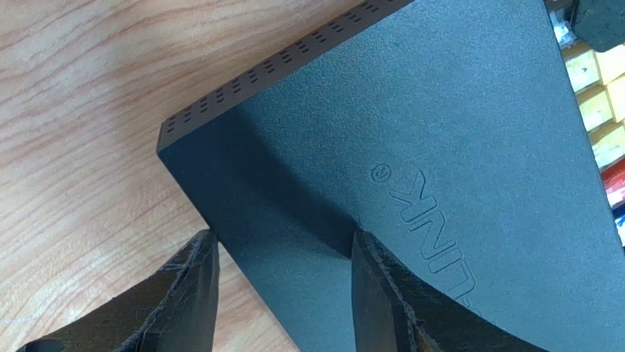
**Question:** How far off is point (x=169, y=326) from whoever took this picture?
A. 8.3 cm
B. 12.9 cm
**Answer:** A.

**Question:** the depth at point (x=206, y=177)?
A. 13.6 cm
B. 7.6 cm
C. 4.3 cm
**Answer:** A.

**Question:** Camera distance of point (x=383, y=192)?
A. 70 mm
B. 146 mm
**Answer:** B.

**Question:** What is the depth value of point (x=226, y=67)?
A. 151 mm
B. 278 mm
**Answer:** A.

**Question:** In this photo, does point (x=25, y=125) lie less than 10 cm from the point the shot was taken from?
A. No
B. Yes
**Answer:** A.

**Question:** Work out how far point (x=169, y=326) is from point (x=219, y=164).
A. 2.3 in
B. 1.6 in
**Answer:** A.

